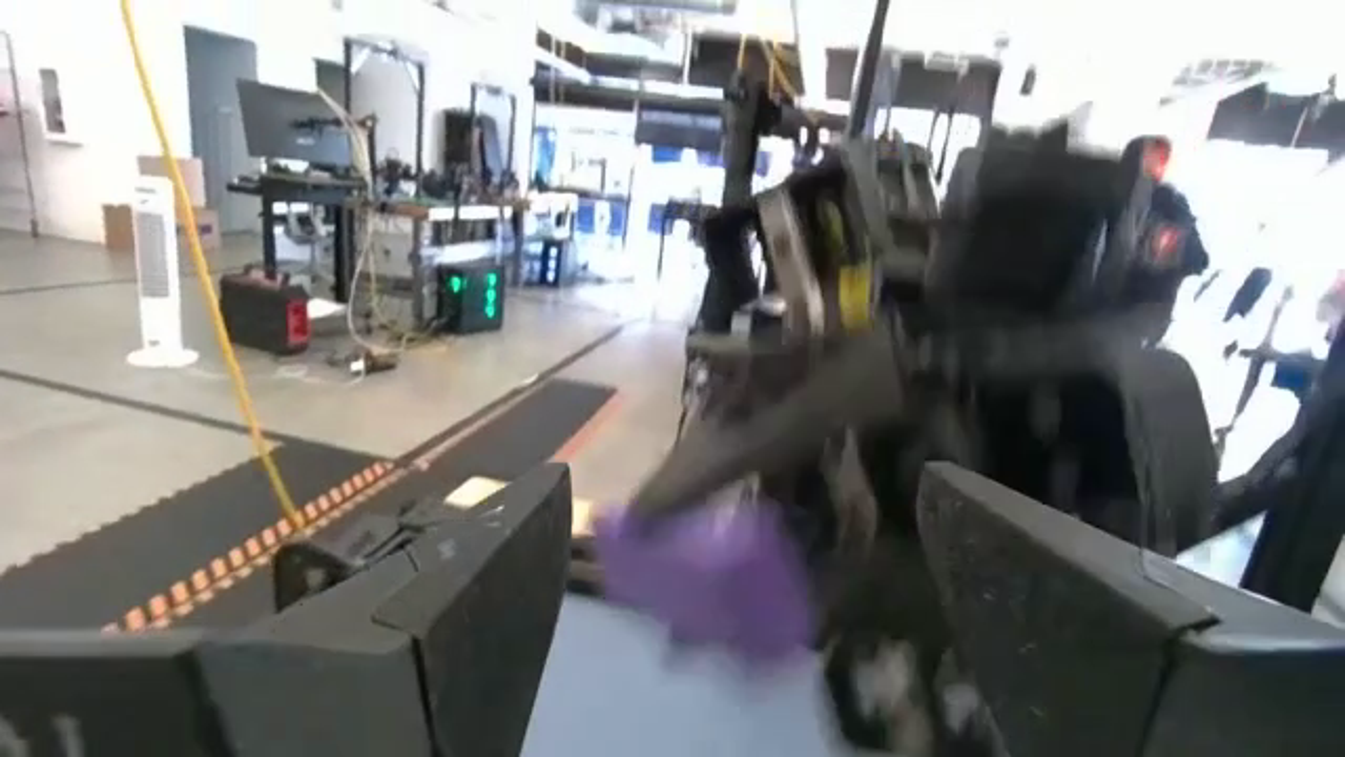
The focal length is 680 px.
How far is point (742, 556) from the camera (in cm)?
14.5
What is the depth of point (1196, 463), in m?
0.176
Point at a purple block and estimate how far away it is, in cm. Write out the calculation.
Location: (711, 575)
Endpoints: (699, 509), (708, 641)
Apparent span = √((708 - 699)² + (641 - 509)²) = 132 px
Actual span ≈ 2.9 cm
Depth = focal length · actual span / apparent span = 680 · 2.9 / 132 = 14.9 cm
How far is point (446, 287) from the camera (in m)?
4.584
